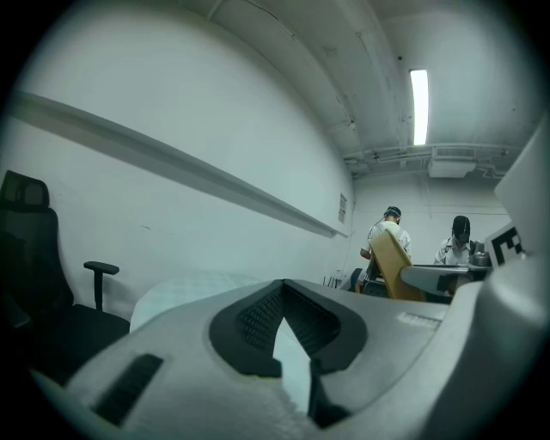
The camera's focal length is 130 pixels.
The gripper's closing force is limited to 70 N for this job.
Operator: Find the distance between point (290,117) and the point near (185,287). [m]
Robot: 1.98 m.
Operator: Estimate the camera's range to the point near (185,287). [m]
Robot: 0.60 m.
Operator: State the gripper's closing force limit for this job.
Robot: The gripper's closing force limit is 70 N.
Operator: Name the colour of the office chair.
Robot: Black
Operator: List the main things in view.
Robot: Gripper, office chair, two people, ceiling light, walls
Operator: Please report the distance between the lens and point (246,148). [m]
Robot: 1.02 m.
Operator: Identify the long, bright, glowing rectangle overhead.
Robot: A ceiling light
